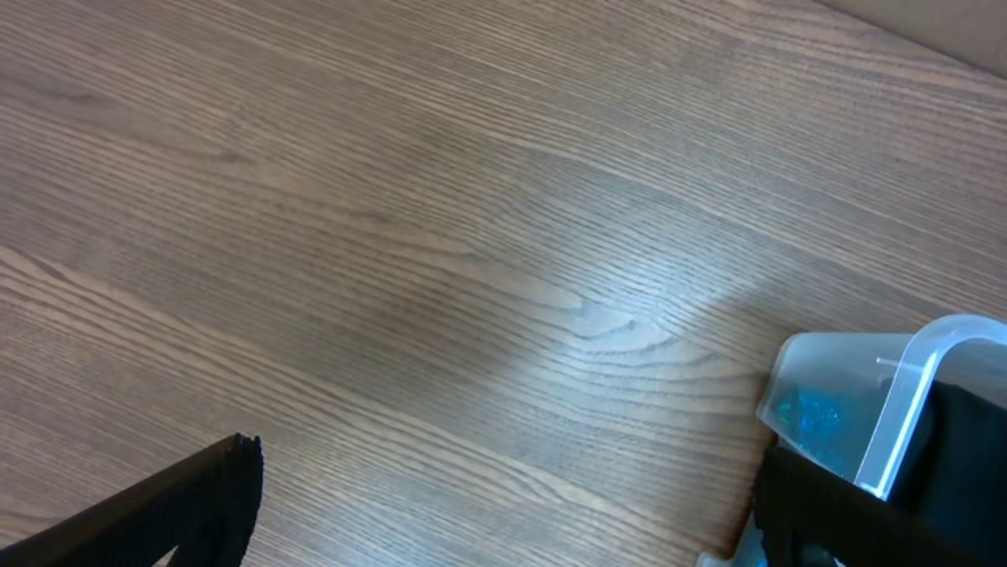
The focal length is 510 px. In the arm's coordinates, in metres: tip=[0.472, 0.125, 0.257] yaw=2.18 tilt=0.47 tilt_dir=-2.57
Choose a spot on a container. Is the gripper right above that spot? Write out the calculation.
Container: pixel (844, 399)
Going straight down, the gripper lands at: (498, 339)
Error right in the picture ≈ 0.198 m
Error up in the picture ≈ -0.027 m
Picture right, in the arm's axes = (cos(yaw), sin(yaw)) = (cos(2.18), sin(2.18)) = (-0.572, 0.820)
Picture up, in the arm's axes = (-sin(yaw), cos(yaw)) = (-0.820, -0.572)
Move = error right * picture right + error up * picture up = 0.198 * (-0.572, 0.820) + (-0.027) * (-0.820, -0.572) = (-0.091, 0.178) m
Target = tip + move = (0.472, 0.125) + (-0.091, 0.178) = (0.381, 0.303) m
Distance to move = sqrt((-0.091)^2 + 0.178^2) = 0.200 m
Lined up (within 0.02 m)? 0.200 >= 0.02, so no
